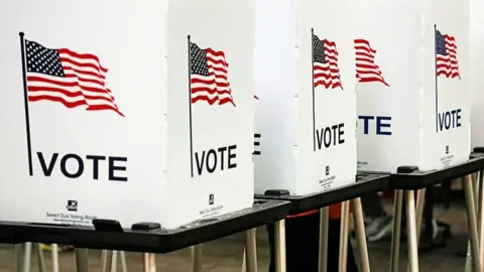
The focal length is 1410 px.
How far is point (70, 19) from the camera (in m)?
3.267
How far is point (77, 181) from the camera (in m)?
3.270
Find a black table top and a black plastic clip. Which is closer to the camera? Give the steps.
Black table top: at (335, 193), depth ~ 398.3 cm
Black plastic clip: at (107, 226), depth ~ 318.0 cm
Compare the depths: 318.0 < 398.3
Answer: black plastic clip
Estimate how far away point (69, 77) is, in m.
3.269
